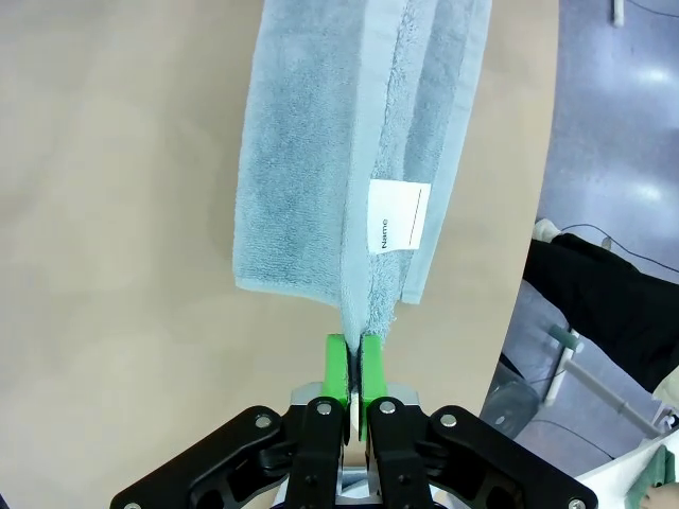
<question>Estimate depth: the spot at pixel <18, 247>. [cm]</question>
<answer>The depth is 23 cm.</answer>
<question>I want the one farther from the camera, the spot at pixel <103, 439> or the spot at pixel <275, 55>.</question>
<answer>The spot at pixel <103, 439> is deeper.</answer>
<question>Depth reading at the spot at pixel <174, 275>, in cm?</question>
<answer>It's 27 cm away.</answer>
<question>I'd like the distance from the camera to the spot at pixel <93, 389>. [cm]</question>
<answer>Roughly 28 cm from the viewpoint.</answer>
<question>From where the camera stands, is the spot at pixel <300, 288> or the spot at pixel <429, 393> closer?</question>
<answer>The spot at pixel <300, 288>, by the look of it.</answer>
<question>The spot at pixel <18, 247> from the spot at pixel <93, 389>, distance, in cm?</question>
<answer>That's roughly 14 cm.</answer>
